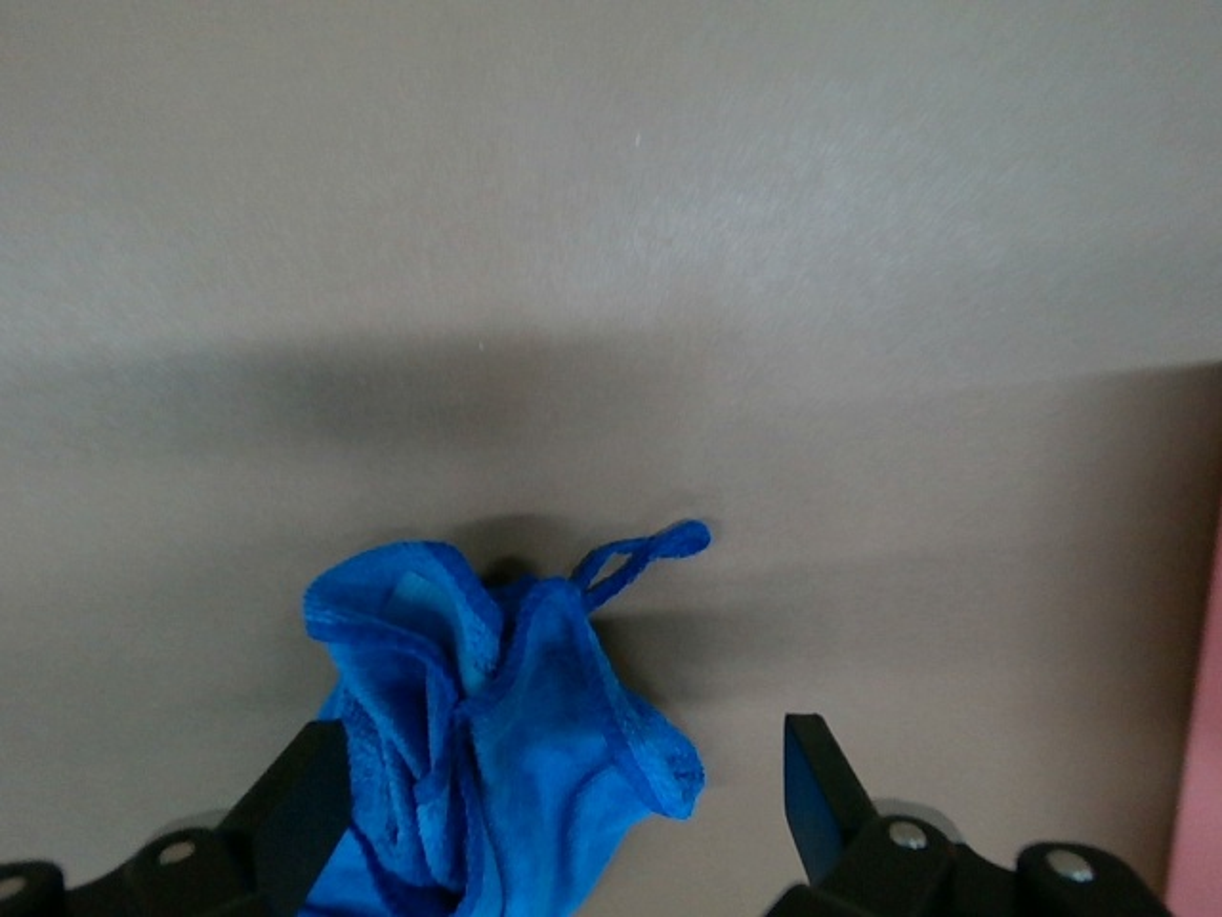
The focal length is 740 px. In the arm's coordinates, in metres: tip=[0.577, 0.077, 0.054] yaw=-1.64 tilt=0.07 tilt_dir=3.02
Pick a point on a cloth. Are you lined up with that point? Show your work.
Cloth: at (506, 763)
Where the gripper would land: (569, 707)
Error right in the picture: about -0.014 m
Error up in the picture: about -0.010 m
Picture right, in the arm's axes = (cos(yaw), sin(yaw)) = (cos(-1.64), sin(-1.64)) = (-0.069, -0.998)
Picture up, in the arm's axes = (-sin(yaw), cos(yaw)) = (0.998, -0.069)
Move = error right * picture right + error up * picture up = -0.014 * (-0.069, -0.998) + (-0.010) * (0.998, -0.069) = (-0.009, 0.015) m
Target = tip + move = (0.577, 0.077) + (-0.009, 0.015) = (0.568, 0.092) m
Length of the move = sqrt((-0.009)^2 + 0.015^2) = 0.017 m
Lined up (within 0.02 m)? 0.017 < 0.02, so yes
